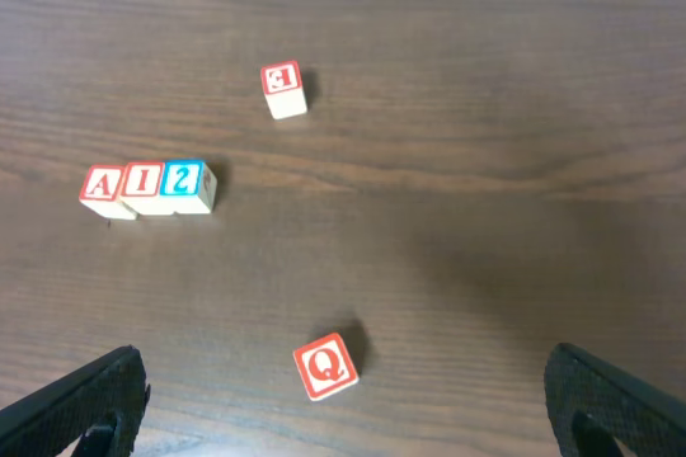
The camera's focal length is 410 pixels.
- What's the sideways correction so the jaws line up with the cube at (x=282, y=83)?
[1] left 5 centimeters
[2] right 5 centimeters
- 1
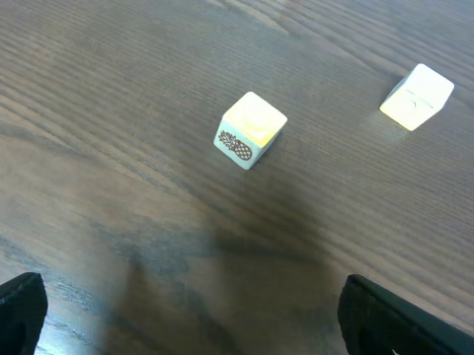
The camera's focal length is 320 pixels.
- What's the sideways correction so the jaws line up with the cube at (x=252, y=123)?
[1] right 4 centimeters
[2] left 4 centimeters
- 1
